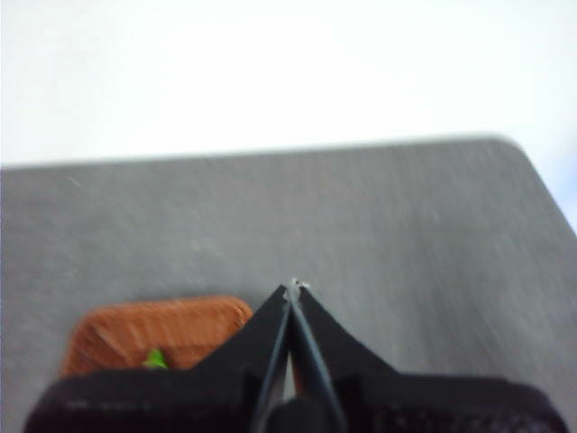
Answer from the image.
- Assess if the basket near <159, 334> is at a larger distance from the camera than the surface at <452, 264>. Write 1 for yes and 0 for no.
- 0
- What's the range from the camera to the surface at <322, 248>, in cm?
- Roughly 57.6 cm.
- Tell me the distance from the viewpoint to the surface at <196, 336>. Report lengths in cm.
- Depth: 47.2 cm.
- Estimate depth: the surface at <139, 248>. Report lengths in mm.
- It's roughly 581 mm from the lens.
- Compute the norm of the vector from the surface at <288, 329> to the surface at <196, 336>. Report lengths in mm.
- ~391 mm
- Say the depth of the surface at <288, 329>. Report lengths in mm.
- About 114 mm from the camera.
